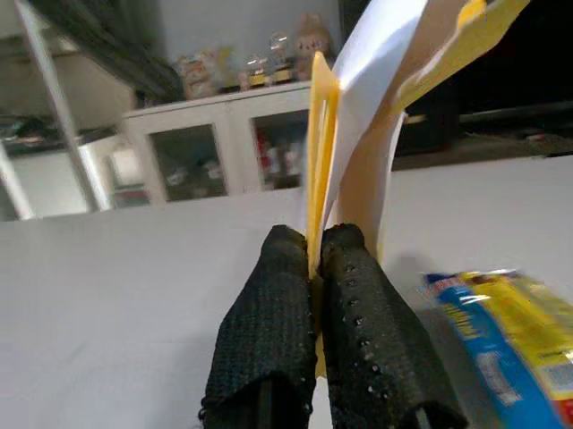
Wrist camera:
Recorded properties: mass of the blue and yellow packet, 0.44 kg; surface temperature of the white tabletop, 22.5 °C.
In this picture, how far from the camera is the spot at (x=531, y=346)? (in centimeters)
I'd estimate 24.3cm.
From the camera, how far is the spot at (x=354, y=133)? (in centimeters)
9.0cm.
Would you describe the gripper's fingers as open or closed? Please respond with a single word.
Closed
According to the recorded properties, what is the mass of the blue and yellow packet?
The recorded mass of the blue and yellow packet is 0.44 kg.
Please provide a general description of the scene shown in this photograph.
Two dark gripper fingers extend over a smooth white surface and hold a yellow and white item that resembles folded paper or a wrapper. A blue and yellow packet lies on the surface to the right. In the blurred background, a white cabinet with dark panels has several small ornaments on top.
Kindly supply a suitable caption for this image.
A dark two-fingered gripper grasps a yellow and white paper-like item above a white surface.
